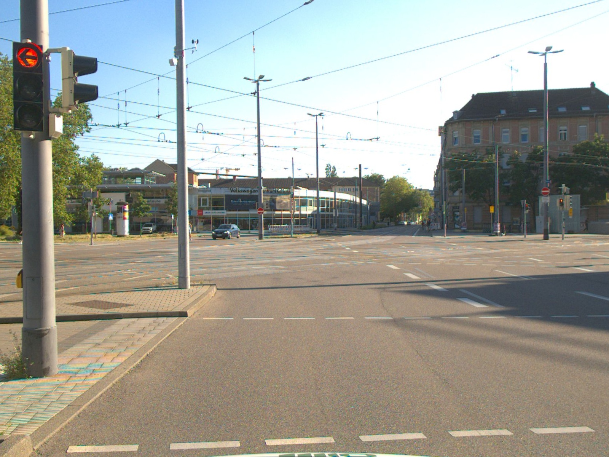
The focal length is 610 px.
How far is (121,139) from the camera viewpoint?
28639 millimetres

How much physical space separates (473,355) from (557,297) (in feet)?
24.4

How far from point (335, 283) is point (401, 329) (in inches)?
275

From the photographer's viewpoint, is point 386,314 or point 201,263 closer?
point 386,314

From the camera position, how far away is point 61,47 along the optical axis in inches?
243

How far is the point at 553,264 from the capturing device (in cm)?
2346

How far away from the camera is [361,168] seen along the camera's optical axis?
49.1m

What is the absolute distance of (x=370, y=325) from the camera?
32.5 feet

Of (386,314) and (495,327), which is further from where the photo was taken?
(386,314)

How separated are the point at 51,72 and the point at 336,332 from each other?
200 inches

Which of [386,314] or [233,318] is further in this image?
[386,314]

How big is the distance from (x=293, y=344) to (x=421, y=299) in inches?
230

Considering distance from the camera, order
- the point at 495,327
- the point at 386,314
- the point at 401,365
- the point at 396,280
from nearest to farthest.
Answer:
the point at 401,365, the point at 495,327, the point at 386,314, the point at 396,280

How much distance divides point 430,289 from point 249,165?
122ft

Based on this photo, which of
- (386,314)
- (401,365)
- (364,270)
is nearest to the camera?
(401,365)

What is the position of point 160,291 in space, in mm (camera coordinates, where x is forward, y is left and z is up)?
(13055, 3067, -1269)

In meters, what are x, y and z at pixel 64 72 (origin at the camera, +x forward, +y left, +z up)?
(6.11, 2.40, 1.48)

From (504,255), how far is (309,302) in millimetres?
17695

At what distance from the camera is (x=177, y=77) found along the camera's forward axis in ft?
44.0

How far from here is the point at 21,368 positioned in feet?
20.2

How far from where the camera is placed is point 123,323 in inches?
373

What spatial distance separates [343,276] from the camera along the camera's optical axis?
18384 millimetres

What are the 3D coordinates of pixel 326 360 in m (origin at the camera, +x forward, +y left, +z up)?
(7.15, -0.25, -1.46)
